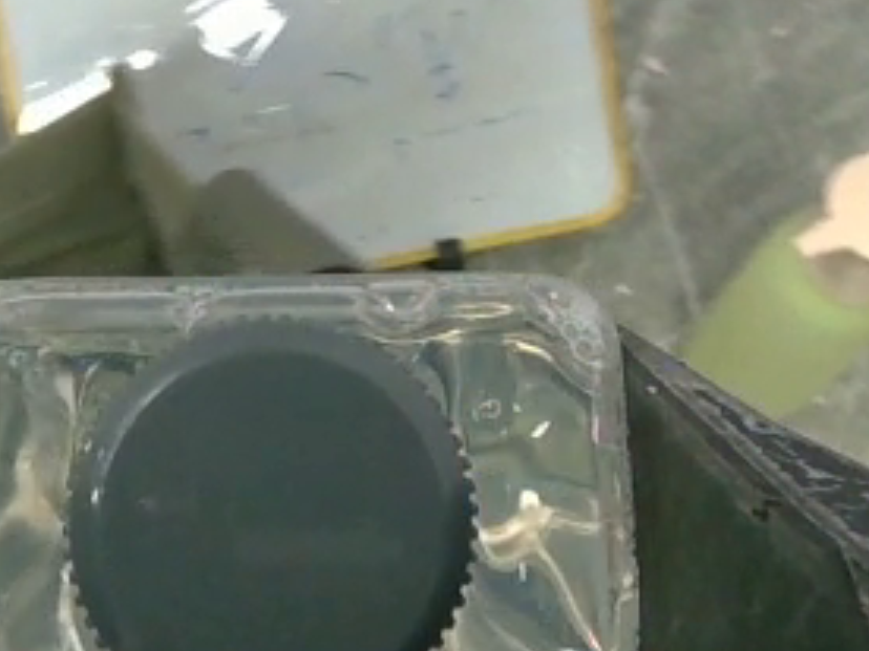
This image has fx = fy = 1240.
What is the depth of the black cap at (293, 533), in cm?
10.4
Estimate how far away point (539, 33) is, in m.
0.621
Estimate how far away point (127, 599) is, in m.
0.102
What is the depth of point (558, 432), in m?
0.120
